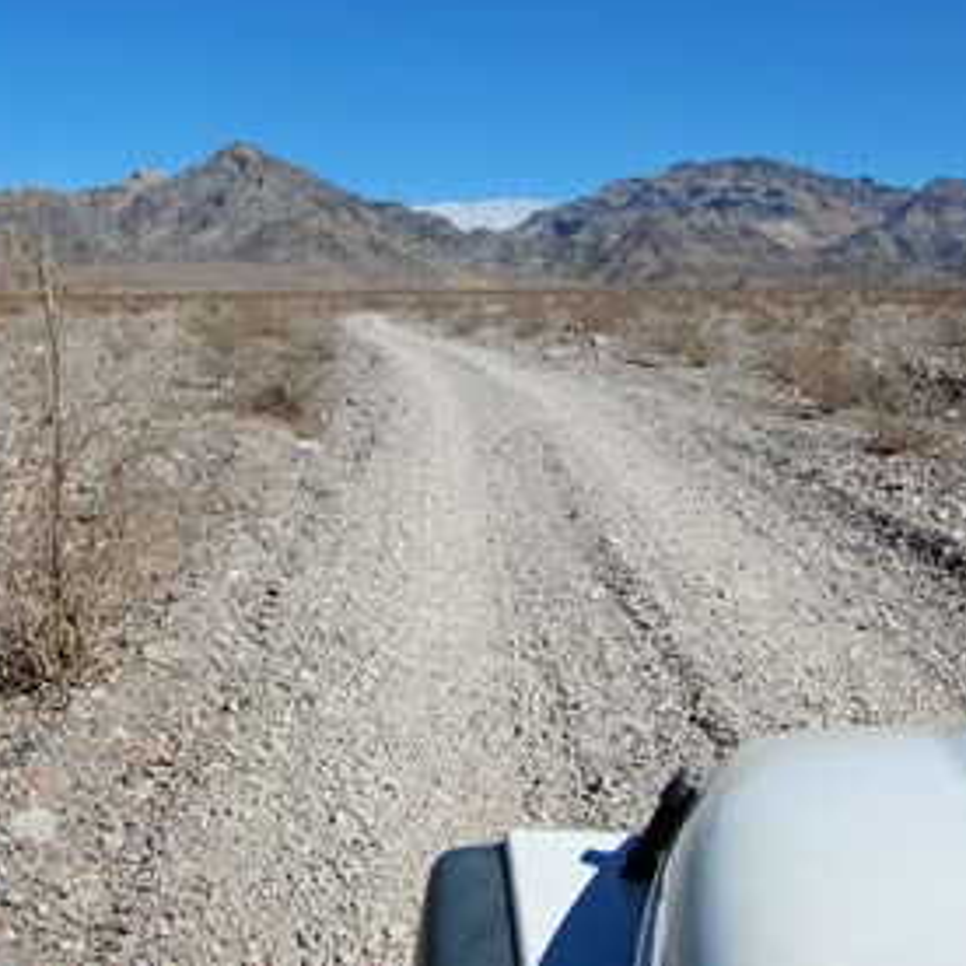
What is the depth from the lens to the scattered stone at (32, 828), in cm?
420.7
